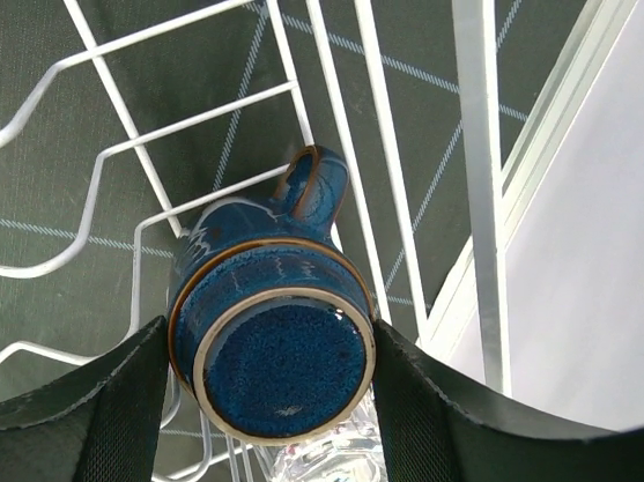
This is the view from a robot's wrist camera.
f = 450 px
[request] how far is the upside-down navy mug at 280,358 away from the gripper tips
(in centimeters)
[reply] 2.9 cm.
